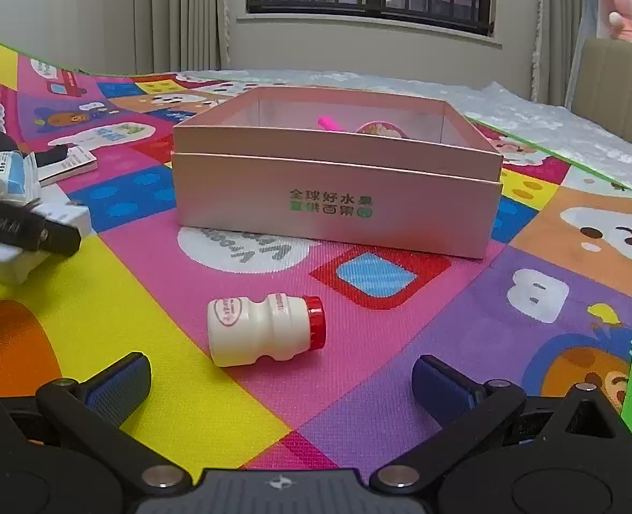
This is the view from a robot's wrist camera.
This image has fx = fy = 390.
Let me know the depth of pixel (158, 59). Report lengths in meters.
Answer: 1.873 m
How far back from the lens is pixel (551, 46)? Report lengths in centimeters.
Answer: 168.6 cm
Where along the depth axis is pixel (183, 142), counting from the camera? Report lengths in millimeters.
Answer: 225 mm
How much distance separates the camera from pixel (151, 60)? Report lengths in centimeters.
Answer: 188.4 cm
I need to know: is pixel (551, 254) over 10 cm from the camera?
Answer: yes
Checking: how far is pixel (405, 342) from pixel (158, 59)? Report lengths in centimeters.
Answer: 222.5 cm
